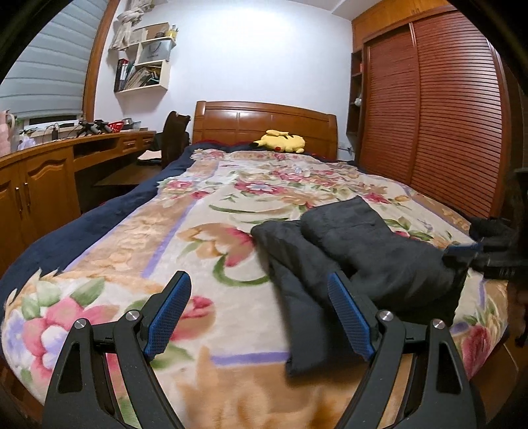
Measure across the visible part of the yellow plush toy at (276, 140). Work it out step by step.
Actual span ≈ 39.0 cm
Endpoints: (259, 138), (305, 145)
Span in the image = √((305 − 259)² + (145 − 138)²) = 47 px
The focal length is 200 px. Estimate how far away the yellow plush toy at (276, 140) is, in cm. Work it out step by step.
Depth = focal length × actual span ÷ span in the image = 200 × 39.0 ÷ 47 = 166.0 cm
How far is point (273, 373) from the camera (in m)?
0.145
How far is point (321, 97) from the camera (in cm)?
172.0
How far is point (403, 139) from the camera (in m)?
1.059
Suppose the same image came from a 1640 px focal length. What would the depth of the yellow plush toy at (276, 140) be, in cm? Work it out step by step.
Depth = focal length × actual span ÷ span in the image = 1640 × 39.0 ÷ 47 = 1360.9 cm
